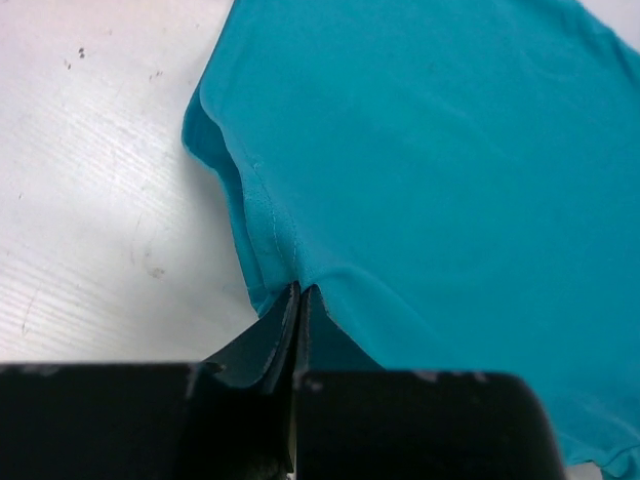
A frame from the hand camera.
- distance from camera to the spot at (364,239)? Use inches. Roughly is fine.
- I'd estimate 12in.
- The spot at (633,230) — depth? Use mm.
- 402mm.
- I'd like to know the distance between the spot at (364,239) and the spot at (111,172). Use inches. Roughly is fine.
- Just about 7in.
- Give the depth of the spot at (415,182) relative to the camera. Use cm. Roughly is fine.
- Roughly 31cm from the viewpoint.
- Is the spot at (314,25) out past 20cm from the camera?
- yes
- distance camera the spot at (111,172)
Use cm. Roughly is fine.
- I'd say 24cm.
